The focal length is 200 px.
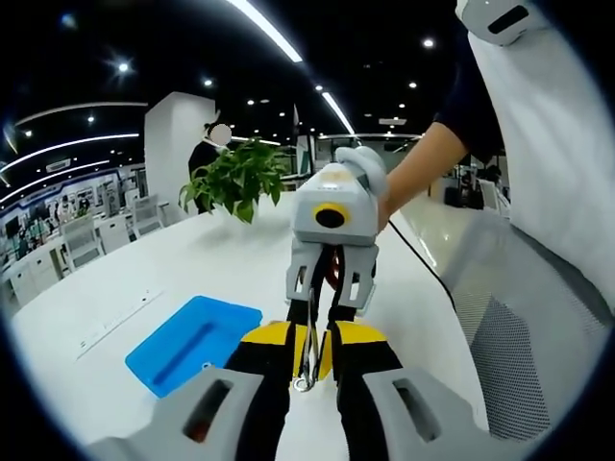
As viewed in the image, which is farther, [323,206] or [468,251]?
[468,251]

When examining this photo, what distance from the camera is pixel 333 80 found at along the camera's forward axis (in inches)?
129.29

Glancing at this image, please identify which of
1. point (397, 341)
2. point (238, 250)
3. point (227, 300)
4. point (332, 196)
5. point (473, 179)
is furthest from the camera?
point (473, 179)

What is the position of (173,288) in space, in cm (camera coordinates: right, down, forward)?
(-31.1, 12.9, 36.6)

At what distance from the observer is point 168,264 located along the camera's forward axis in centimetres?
48.0

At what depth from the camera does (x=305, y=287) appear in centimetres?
17.4

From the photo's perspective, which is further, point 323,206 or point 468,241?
point 468,241

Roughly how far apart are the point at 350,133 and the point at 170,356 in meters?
6.166

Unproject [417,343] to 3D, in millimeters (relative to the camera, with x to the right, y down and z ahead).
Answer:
(143, 152, 217)

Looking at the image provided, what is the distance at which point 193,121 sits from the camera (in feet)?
8.709

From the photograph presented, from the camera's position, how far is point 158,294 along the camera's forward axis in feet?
1.102

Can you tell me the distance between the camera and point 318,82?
331.9 centimetres

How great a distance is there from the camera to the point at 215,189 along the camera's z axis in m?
0.592

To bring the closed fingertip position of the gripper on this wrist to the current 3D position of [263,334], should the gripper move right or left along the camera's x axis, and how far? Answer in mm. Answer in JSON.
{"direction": "left", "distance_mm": 28}

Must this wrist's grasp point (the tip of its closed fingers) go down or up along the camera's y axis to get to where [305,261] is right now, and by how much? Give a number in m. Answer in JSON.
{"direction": "up", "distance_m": 0.030}

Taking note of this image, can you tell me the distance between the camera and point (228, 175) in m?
0.564

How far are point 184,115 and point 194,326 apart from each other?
11.655 ft

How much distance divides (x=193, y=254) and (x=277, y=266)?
29.2 cm

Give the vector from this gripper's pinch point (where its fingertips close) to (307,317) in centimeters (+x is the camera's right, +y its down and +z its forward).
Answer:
(-0.7, 1.4, 4.5)

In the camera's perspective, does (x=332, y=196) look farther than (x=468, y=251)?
No

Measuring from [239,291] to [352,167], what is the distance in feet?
1.052

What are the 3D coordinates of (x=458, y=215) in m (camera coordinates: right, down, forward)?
(3.463, -0.366, 3.872)

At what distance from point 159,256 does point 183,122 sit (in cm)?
308.7

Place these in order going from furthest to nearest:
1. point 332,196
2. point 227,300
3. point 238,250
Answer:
point 238,250 > point 227,300 > point 332,196

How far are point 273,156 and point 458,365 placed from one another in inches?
28.91

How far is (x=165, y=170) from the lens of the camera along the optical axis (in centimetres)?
251.3

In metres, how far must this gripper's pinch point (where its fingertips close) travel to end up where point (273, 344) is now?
0.039
